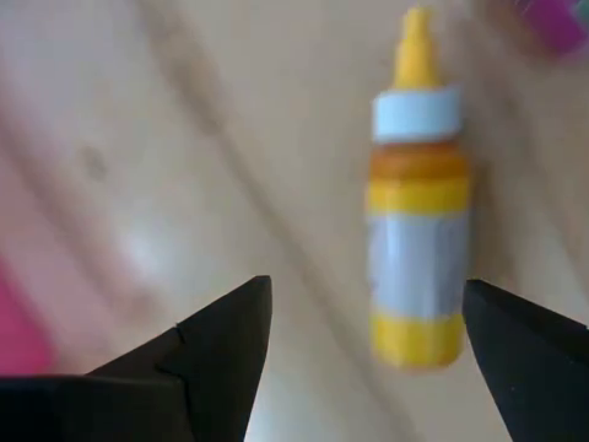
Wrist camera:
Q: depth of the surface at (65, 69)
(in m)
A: 0.196 m
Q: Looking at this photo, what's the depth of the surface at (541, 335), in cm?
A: 6.9 cm
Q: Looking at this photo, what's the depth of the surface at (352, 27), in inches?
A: 5.7 in
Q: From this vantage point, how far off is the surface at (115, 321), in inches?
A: 9.1 in
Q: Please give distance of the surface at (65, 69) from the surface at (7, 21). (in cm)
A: 3.6 cm
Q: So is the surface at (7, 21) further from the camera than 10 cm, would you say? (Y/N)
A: Y
